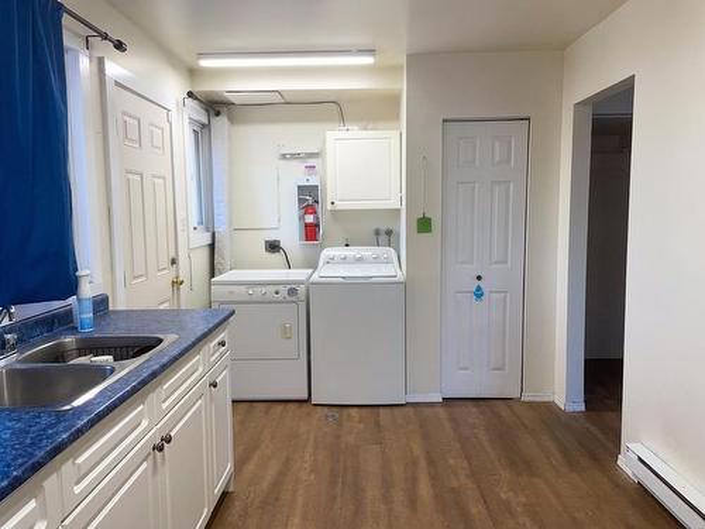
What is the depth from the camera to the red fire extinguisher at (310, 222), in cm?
410.9
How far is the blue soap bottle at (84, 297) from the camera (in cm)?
202.0
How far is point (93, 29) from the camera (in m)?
2.258
